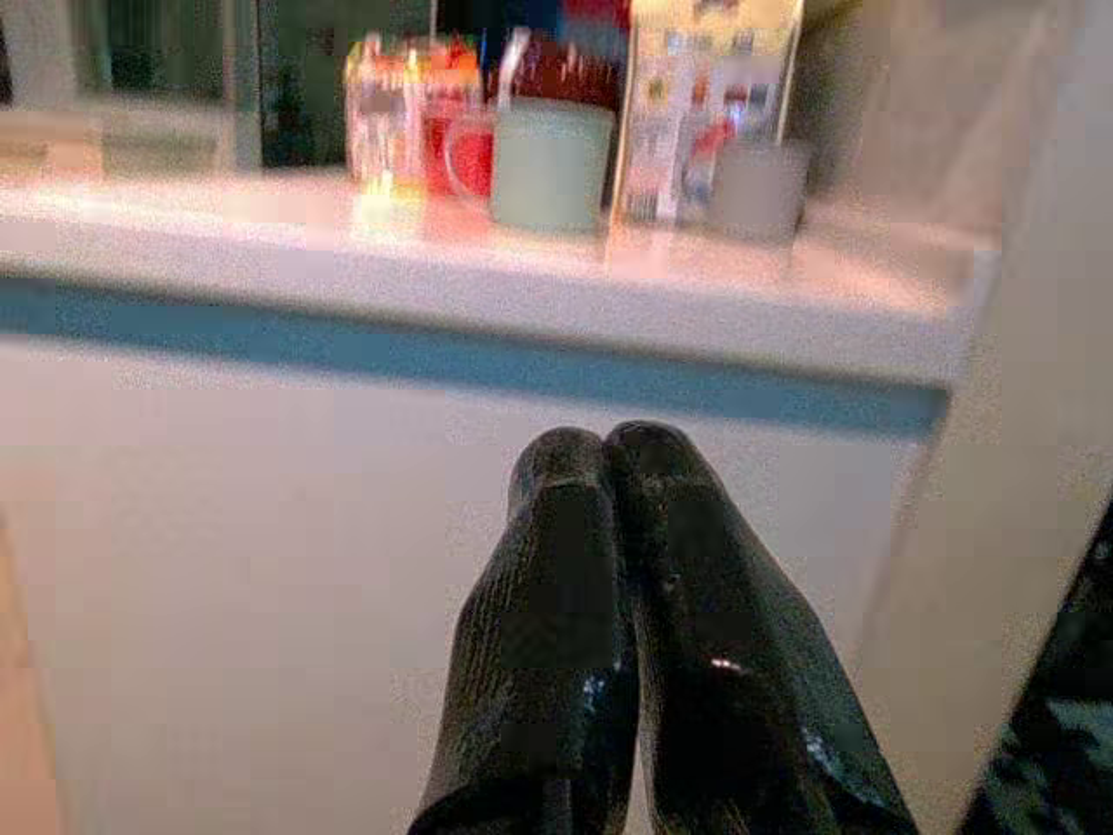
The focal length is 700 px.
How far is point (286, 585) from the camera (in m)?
0.462
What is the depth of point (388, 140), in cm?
77.0
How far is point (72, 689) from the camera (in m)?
0.521
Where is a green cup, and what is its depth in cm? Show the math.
Pixel: (534, 195)
Edges: (494, 157), (604, 174)
Span in pixels = sqrt((604 - 494)^2 + (174 - 157)^2) = 111 px
Physical span ≈ 8.0 cm
Distance = focal length * physical span / span in pixels = 700 * 8.0 / 111 = 50.5 cm
